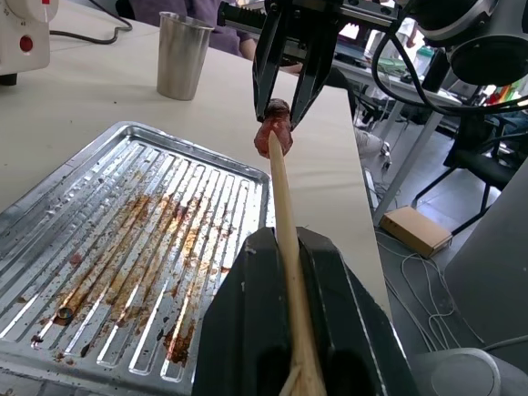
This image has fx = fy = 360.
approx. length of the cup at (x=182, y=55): 10.1 centimetres.
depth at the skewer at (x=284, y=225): 9.2 centimetres.
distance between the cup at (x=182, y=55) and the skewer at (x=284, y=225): 39.9 centimetres.
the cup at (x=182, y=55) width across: 5.4 centimetres.
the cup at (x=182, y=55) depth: 42.6 centimetres.
